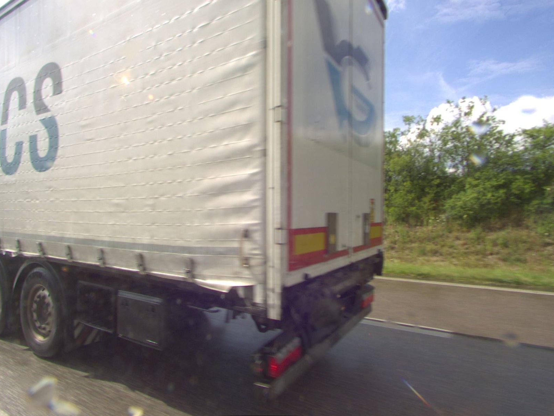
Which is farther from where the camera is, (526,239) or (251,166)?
(526,239)

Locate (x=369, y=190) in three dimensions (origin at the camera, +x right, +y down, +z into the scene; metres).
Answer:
(0.80, -0.15, 2.97)

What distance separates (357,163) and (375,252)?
3.06ft

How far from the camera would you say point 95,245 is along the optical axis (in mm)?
2849

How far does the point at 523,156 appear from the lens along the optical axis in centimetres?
1544

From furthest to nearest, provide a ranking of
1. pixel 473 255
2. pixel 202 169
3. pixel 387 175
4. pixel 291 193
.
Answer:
pixel 473 255
pixel 387 175
pixel 202 169
pixel 291 193

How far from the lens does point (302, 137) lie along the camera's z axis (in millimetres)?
1981

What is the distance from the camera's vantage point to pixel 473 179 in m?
15.6

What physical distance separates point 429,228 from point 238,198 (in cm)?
1425

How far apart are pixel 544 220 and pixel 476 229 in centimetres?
215

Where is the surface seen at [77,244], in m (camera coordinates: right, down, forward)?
(-1.79, 0.31, 2.96)

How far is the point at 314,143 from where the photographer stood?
1865 millimetres

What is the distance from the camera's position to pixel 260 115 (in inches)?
81.7

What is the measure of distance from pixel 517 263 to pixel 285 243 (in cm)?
1281

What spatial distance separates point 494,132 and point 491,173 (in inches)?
124

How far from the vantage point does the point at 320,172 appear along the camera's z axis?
2.00m

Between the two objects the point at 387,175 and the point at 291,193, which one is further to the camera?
the point at 387,175

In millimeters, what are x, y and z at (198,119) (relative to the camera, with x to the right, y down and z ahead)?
(-542, -585, 2309)

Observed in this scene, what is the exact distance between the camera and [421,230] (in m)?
14.9

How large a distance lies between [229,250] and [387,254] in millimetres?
1954

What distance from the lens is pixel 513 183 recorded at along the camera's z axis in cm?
1458

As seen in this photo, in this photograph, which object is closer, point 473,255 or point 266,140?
point 266,140

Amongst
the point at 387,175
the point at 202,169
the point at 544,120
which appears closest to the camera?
the point at 202,169
